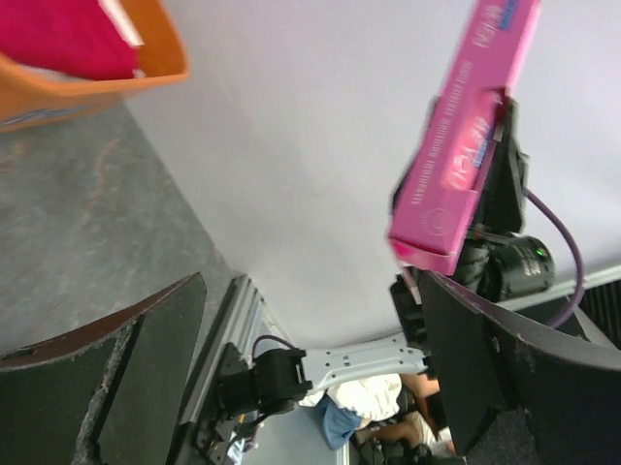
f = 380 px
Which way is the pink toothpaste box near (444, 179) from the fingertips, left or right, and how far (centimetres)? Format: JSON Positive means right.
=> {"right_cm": 6.4}
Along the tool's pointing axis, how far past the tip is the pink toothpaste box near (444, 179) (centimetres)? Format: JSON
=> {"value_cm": 5.5}
